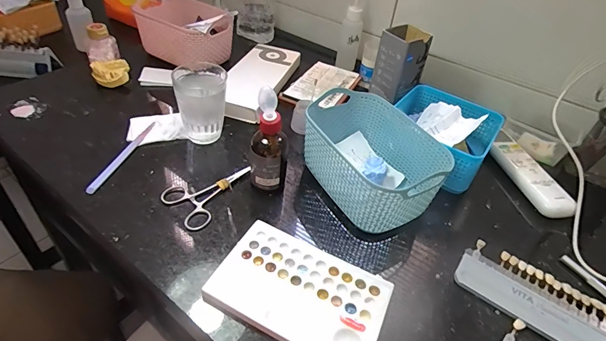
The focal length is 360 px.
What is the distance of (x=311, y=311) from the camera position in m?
0.33

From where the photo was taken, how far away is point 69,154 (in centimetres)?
46.1

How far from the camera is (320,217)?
45.5 centimetres

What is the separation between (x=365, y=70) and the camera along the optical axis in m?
0.67

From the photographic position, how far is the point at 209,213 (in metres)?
0.40

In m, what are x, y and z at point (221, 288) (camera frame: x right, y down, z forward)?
(-0.073, 0.105, 0.329)

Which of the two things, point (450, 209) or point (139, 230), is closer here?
point (139, 230)

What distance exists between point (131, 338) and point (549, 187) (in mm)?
569

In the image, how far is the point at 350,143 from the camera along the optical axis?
0.51 meters

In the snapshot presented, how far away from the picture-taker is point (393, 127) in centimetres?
46.8

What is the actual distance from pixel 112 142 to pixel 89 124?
0.234 feet

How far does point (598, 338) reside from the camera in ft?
1.11

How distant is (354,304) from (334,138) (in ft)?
0.79

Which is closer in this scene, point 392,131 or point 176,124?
point 392,131

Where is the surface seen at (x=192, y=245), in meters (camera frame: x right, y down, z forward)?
(-0.114, 0.077, 0.375)

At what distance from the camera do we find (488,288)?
0.36 meters

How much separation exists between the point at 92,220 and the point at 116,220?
0.03 metres

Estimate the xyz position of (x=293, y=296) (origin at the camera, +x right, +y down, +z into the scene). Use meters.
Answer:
(-0.009, 0.114, 0.334)

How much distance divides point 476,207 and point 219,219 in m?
0.31

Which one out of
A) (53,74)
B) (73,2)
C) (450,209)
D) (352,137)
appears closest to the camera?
(450,209)

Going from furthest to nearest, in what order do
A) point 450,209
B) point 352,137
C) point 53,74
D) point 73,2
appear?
point 73,2, point 53,74, point 352,137, point 450,209

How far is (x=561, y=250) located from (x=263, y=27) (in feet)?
2.20

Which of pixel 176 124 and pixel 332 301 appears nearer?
pixel 332 301
